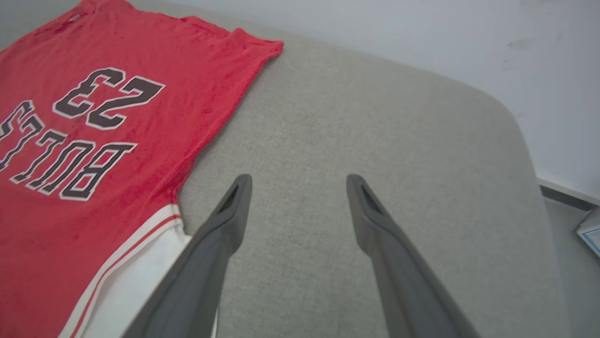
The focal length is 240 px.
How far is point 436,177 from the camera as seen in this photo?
27.4cm

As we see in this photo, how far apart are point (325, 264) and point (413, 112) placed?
0.246 metres

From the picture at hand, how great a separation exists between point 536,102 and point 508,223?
0.463m

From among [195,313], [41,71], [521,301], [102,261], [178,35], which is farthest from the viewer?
[178,35]

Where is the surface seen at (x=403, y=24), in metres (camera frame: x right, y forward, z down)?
(0.216, 0.488, -0.300)

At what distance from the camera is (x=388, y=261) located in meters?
0.070

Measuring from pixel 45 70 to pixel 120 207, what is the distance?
223 millimetres

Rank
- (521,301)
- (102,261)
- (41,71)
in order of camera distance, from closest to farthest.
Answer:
(102,261), (521,301), (41,71)

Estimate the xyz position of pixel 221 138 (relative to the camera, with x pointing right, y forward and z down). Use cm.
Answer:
(-8.3, 25.1, -3.3)

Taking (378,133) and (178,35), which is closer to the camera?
(378,133)

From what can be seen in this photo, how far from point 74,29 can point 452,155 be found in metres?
0.550

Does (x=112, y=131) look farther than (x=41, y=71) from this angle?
No

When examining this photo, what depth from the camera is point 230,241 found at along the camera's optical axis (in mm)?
85

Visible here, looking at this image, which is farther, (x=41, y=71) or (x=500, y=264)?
(x=41, y=71)

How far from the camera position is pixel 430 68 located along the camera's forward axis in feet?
1.764

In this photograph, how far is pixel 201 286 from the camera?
0.210 feet

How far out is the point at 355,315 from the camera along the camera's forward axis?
0.627 ft

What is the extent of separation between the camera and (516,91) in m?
0.523

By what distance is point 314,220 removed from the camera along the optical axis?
0.736 ft

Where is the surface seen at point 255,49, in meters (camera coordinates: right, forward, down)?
(-0.066, 0.344, -0.175)

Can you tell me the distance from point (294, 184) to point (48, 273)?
0.705ft

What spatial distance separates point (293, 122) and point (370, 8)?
1.225 ft

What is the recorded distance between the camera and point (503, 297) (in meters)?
0.214
